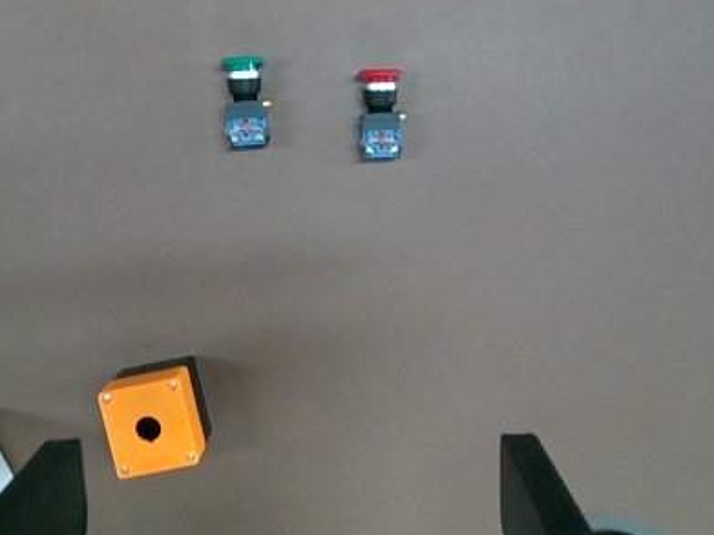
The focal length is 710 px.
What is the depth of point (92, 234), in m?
0.648
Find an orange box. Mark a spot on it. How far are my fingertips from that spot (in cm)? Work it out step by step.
Where the fingertips would meet: pixel (293, 448), depth ≈ 16.4 cm
Orange box: pixel (156, 417), depth ≈ 59.6 cm
Ahead = object depth − fingertip depth = 59.6 − 16.4 = 43.2 cm
Right of the fingertips ≈ -14.5 cm
Down from the fingertips ≈ 13.2 cm
Straight-line distance = √(ahead² + right² + down²) = √(43.2² + (-14.5)² + 13.2²) = 47.4 cm
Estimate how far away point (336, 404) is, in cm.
65.9
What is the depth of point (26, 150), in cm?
64.2
